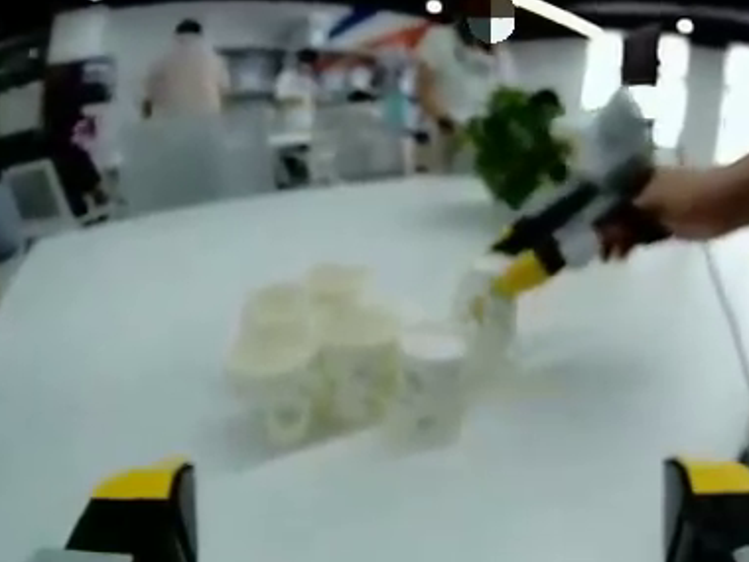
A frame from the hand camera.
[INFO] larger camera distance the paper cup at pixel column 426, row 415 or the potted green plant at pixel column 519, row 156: The potted green plant.
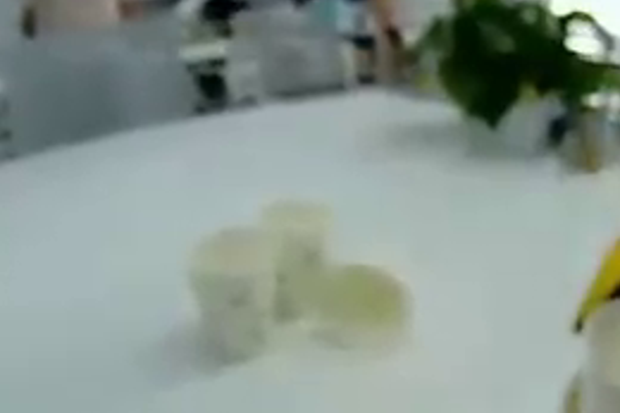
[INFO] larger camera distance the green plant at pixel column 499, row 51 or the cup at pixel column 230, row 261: The green plant.
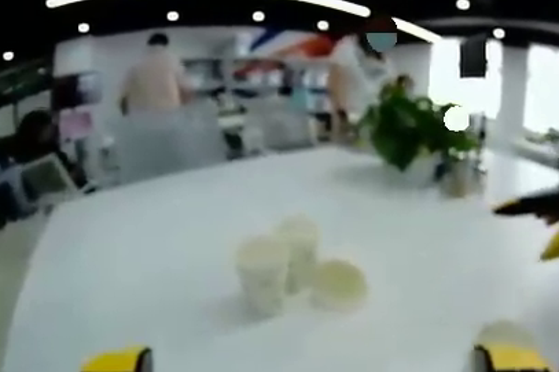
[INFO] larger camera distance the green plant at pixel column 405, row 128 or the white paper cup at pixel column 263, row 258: The green plant.
